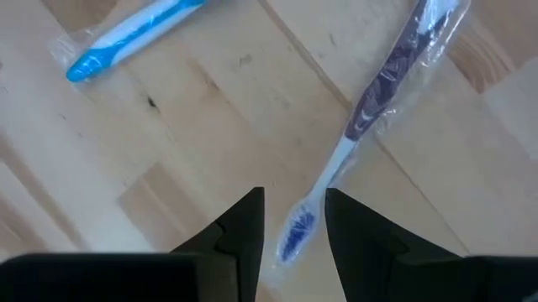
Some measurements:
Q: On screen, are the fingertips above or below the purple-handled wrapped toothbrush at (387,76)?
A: below
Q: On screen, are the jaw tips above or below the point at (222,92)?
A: below
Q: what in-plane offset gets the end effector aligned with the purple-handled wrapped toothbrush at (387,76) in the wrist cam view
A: 4.1 centimetres right / 4.5 centimetres up
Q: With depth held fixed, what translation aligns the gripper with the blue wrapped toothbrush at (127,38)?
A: 8.1 centimetres left / 6.1 centimetres up
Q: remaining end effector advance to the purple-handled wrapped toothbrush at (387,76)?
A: 2.8 centimetres
